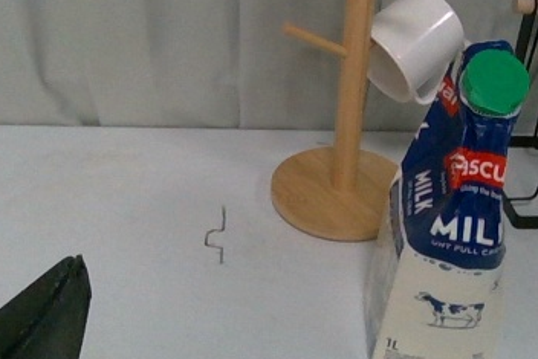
Q: lateral offset of the milk from the end effector's fingertips.
(a) right by 0.08 m
(b) left by 0.08 m
a
I'd like the distance from the camera to the milk.
(a) 0.22 m
(b) 0.30 m
(c) 0.15 m
b
